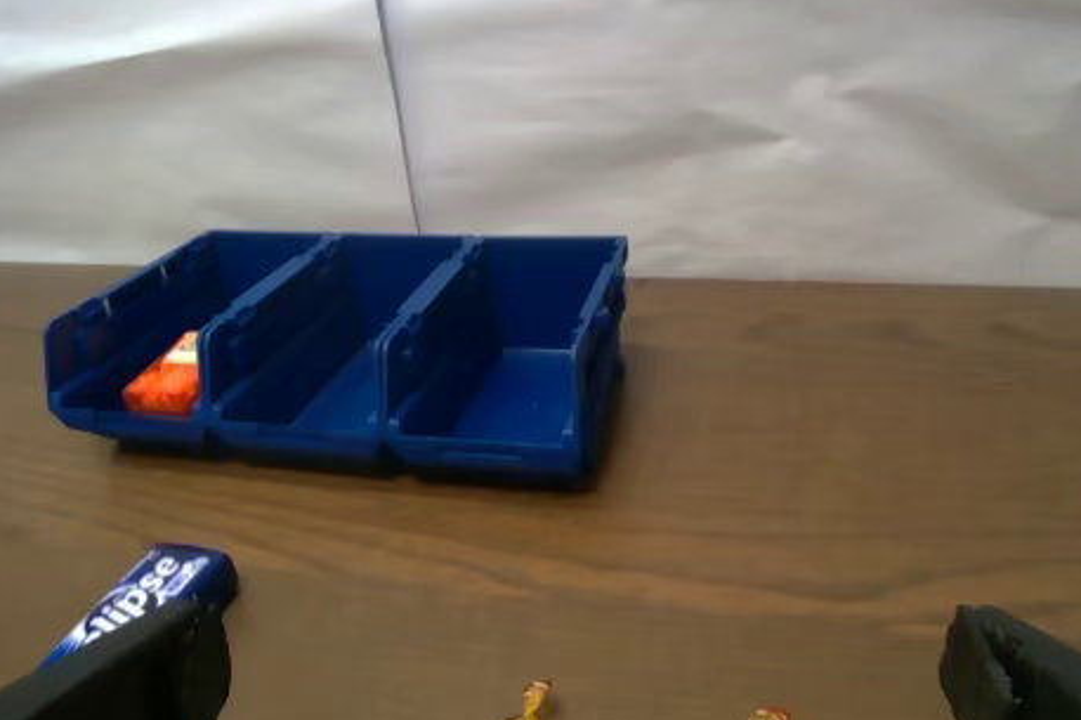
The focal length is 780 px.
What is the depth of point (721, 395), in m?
0.47
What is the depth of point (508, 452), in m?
0.37
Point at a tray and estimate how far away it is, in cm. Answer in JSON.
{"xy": [352, 388], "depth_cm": 48.1}
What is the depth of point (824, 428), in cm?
43.0
